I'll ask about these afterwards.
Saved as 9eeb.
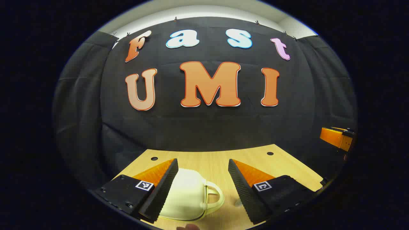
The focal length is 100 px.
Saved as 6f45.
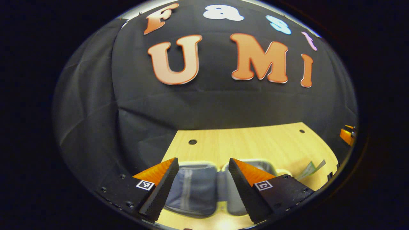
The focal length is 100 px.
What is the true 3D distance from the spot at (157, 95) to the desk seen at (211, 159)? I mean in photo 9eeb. Close to 23.6 in.
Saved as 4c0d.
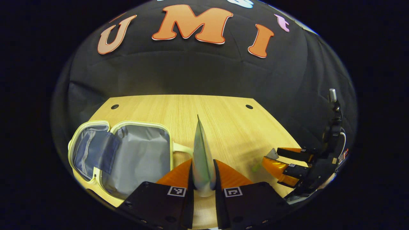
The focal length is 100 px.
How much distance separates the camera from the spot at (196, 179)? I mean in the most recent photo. 3.3 in from the camera.
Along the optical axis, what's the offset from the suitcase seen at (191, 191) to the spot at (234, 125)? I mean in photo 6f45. 16.0 in.
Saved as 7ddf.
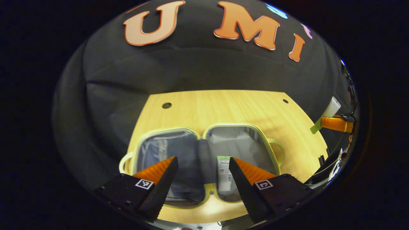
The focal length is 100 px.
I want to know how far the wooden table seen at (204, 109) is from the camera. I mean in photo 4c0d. I'd say 22.1 in.
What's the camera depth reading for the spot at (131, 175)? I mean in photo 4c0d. The spot at (131, 175) sits about 7.6 in away.
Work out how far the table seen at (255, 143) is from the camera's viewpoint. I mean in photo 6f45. It's 22.2 in away.
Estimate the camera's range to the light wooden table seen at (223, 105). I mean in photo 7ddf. It's roughly 22.5 in from the lens.
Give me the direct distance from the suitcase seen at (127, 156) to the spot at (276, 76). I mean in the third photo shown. The distance is about 42.6 in.
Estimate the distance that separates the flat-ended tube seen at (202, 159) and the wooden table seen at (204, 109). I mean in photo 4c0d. The distance is about 18.7 in.
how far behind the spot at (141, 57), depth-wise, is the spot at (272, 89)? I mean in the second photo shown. 3.7 in, approximately.
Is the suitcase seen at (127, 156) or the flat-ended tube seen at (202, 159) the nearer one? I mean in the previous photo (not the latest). The flat-ended tube.
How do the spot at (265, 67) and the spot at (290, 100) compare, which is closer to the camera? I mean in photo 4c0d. the spot at (265, 67)
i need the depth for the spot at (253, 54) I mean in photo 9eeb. 19.9 in, roughly.
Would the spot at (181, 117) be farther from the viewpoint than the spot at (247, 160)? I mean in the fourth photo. Yes.
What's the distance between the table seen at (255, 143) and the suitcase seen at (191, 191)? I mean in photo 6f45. That's roughly 18.9 in.
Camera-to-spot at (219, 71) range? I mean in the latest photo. 20.8 in, roughly.
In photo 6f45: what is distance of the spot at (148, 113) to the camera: Estimated at 25.2 in.
